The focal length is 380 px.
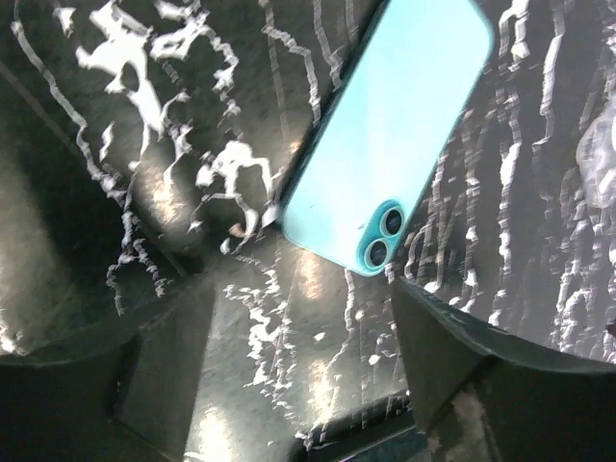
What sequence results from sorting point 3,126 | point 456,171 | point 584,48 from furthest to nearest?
point 584,48
point 456,171
point 3,126

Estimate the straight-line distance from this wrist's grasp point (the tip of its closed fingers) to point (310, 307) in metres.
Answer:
0.045

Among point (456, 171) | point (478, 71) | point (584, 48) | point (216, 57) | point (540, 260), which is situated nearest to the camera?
point (216, 57)

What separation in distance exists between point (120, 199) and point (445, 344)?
0.380 ft

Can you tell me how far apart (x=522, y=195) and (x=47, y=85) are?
280mm

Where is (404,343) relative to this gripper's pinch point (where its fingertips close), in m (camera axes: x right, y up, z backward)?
(0.035, -0.019, 0.017)

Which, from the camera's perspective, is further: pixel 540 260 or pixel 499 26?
pixel 540 260

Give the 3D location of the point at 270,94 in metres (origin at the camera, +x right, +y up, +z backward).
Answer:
(-0.016, 0.057, -0.152)

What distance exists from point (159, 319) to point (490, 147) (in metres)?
0.220

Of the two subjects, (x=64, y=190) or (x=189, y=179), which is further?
(x=189, y=179)

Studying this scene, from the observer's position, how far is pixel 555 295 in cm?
33.7

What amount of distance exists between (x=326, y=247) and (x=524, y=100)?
0.172m

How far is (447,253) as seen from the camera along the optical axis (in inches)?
9.38

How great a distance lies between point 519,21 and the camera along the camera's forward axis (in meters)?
0.219

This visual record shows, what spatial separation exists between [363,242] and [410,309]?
66 millimetres

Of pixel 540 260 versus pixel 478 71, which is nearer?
pixel 478 71

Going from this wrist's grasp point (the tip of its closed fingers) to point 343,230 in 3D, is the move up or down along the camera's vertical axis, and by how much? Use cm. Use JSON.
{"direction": "up", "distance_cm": 2.1}

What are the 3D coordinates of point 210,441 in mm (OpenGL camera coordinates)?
(-48, -100, -179)

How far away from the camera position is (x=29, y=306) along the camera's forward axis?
0.415 ft

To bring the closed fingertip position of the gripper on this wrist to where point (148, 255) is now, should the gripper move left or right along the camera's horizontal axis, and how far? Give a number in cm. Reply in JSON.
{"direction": "left", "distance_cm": 5.9}

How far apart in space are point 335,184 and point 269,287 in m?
0.056

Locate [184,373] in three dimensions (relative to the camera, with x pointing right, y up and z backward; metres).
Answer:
(-0.037, -0.042, -0.112)

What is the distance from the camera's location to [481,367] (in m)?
0.075

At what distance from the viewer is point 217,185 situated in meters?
0.150

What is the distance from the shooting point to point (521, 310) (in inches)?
12.20

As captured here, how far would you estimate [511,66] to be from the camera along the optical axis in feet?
0.741

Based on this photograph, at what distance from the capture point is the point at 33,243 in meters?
0.122
